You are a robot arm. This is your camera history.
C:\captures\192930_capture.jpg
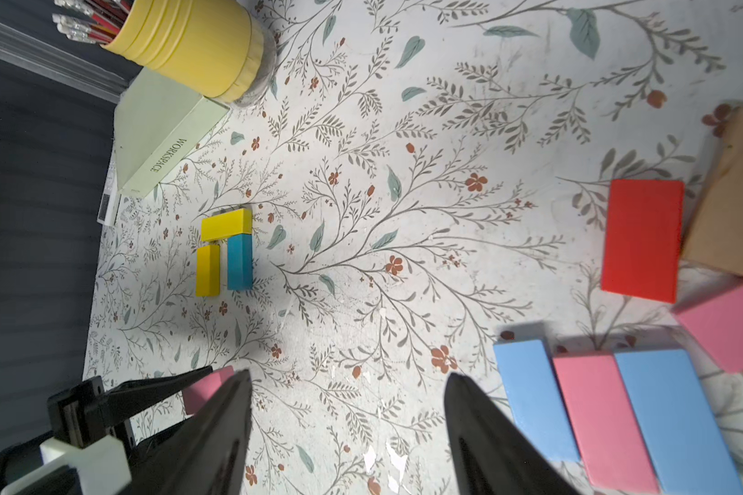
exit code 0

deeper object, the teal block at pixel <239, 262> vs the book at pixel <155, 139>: The book
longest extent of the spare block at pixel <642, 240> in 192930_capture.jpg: 6.0 centimeters
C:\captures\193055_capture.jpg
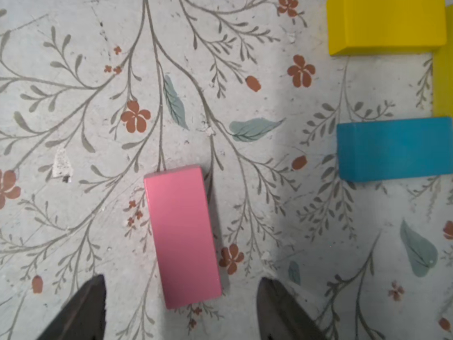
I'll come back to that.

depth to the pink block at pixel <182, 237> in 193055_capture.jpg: 13.2 centimeters
